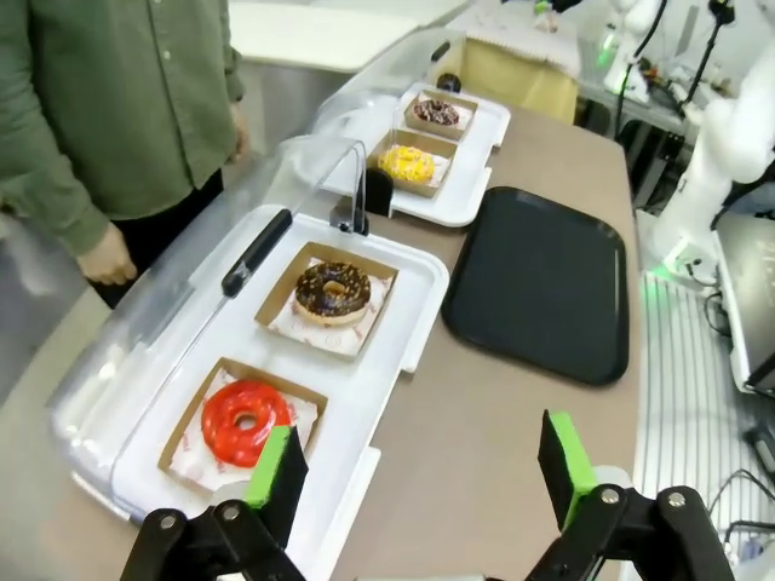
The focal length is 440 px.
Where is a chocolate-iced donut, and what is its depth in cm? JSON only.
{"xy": [332, 289], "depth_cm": 52.8}
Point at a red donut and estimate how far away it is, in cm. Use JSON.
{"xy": [246, 400], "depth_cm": 41.8}
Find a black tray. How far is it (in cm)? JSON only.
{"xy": [537, 295], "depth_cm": 59.7}
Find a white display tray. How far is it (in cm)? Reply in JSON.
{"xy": [453, 206], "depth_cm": 69.4}
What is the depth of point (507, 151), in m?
0.838
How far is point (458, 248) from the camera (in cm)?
64.3
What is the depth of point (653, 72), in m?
1.401
